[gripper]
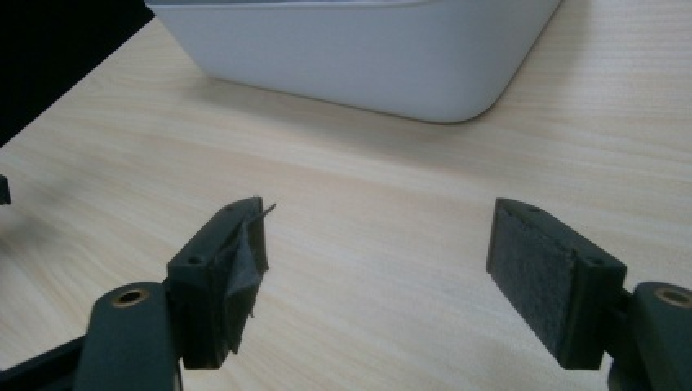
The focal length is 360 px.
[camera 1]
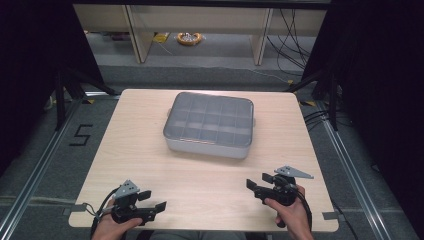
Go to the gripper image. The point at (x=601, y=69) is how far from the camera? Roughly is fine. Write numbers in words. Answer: twenty centimetres
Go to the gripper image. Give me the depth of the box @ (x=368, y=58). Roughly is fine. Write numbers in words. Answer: twenty centimetres
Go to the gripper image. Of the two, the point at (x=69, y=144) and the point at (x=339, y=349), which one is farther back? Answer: the point at (x=69, y=144)
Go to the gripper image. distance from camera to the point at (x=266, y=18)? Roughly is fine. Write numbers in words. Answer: twenty-two centimetres
